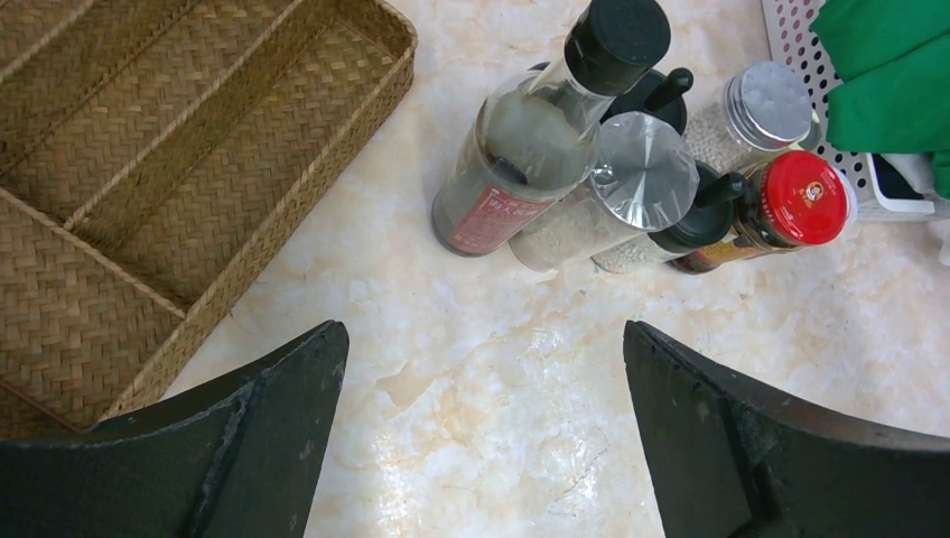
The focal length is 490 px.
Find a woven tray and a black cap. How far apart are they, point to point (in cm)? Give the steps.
Woven tray: pixel (166, 179), depth ~ 33.0 cm
Black cap: pixel (700, 230), depth ~ 32.3 cm
Difference across the image ~ 36.5 cm
Depth difference = 33.0 - 32.3 = 0.7 cm
Total distance = sqrt(difference across the image**2 + depth difference**2) = sqrt(36.5**2 + 0.7**2) = 36.5 cm
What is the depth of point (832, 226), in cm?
32.0
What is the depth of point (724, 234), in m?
0.34
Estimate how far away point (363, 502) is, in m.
0.34
